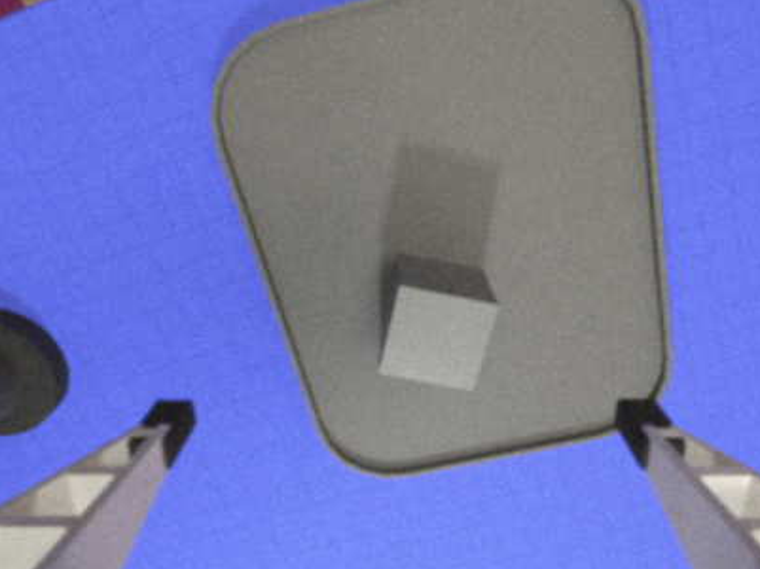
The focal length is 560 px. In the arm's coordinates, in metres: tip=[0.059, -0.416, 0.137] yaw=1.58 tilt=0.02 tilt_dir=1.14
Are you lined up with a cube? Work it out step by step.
Cube: at (436, 321)
Spot straight below the gripper: (395, 193)
Gap right in the image ≈ 0.021 m
Gap up in the image ≈ -0.058 m
Image right, in the arm's axes = (cos(yaw), sin(yaw)) = (cos(1.58), sin(1.58)) = (-0.009, 1.000)
Image up, in the arm's axes = (-sin(yaw), cos(yaw)) = (-1.000, -0.009)
Move = gap right × image right + gap up × image up = 0.021 × (-0.009, 1.000) + (-0.058) × (-1.000, -0.009) = (0.058, 0.022) m
New position = tip + move = (0.059, -0.416) + (0.058, 0.022) = (0.117, -0.394) m
Distance to move = √(0.058² + 0.022²) = 0.062 m
Lined up (within 0.02 m)? 0.062 ≥ 0.02, so no
